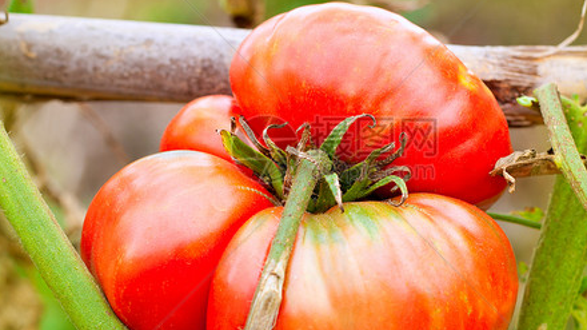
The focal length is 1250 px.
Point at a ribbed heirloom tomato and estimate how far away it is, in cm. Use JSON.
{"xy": [346, 257], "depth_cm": 29.2}
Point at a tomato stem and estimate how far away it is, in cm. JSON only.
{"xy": [263, 327], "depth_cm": 28.4}
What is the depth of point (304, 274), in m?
0.29
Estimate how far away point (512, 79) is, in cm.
38.1
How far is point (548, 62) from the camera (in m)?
0.38
